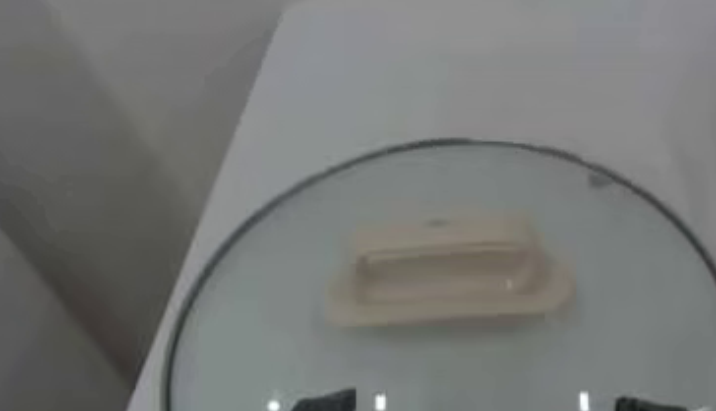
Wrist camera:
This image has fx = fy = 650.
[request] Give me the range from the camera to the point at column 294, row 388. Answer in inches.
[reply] About 12.1 inches.
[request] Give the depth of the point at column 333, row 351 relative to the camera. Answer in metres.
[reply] About 0.319 metres.
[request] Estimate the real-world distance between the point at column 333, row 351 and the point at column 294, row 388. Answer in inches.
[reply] About 1.0 inches.
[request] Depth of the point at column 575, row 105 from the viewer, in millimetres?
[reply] About 435 millimetres.
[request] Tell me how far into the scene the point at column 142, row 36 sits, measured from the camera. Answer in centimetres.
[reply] About 65.3 centimetres.
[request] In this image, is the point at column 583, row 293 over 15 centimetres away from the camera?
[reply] Yep.
